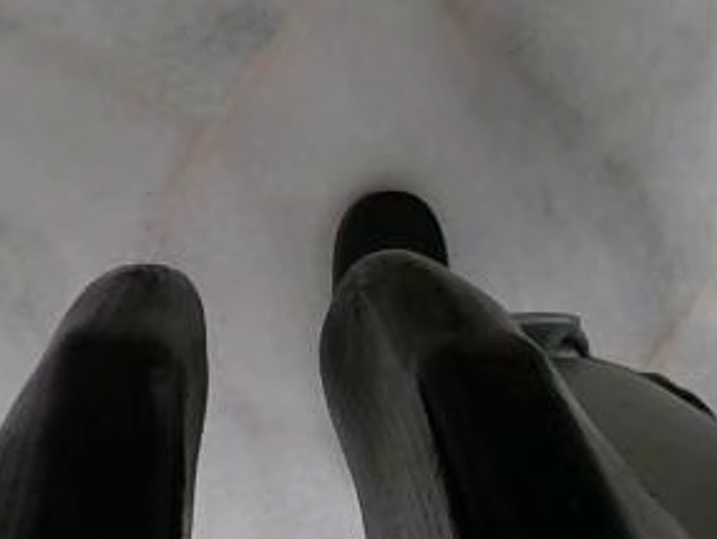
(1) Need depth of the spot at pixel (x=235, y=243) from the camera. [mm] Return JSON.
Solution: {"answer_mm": 654}
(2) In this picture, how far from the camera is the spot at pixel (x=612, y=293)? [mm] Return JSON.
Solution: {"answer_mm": 678}
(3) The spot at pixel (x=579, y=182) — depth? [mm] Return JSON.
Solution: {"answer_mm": 673}
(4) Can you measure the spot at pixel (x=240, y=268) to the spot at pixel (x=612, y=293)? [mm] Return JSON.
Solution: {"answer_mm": 235}
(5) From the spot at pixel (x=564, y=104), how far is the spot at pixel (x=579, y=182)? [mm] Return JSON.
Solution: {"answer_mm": 50}
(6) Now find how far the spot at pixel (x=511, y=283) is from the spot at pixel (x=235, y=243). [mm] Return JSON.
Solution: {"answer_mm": 177}
